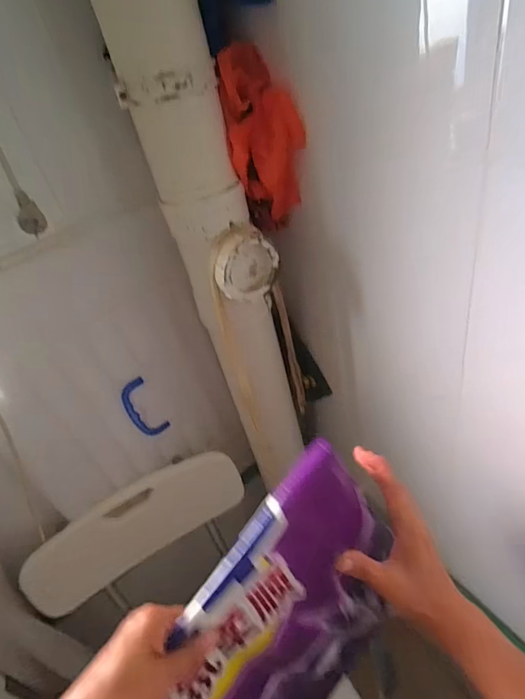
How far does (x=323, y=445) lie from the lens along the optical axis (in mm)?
333

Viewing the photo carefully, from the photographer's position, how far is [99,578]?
0.80 m

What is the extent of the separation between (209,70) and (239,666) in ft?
1.95

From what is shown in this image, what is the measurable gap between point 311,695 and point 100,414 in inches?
19.93

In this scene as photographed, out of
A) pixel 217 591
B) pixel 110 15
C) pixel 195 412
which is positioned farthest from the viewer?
pixel 195 412

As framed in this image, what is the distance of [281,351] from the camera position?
2.483ft

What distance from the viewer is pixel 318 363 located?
0.79 metres

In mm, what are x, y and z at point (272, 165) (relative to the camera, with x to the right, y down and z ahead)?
(12, -236, 535)

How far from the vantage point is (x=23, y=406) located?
2.108 feet

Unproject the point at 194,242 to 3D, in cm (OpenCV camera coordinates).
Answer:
(-9.3, -14.6, 57.1)

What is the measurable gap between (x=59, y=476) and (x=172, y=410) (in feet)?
0.72

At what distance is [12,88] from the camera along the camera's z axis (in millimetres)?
515

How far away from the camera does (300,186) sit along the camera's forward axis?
57.7cm

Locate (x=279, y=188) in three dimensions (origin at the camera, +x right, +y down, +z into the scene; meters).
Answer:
(0.023, -0.216, 0.561)

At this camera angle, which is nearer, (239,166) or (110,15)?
(110,15)

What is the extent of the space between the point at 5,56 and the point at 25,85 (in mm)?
33

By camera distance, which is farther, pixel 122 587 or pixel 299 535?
pixel 122 587

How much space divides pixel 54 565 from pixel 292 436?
0.50m

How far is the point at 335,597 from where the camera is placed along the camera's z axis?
0.37 metres

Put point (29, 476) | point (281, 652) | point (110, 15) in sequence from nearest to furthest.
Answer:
point (281, 652), point (110, 15), point (29, 476)

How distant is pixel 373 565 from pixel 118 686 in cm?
20.0

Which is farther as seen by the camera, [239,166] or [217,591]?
[239,166]

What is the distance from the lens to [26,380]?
630mm
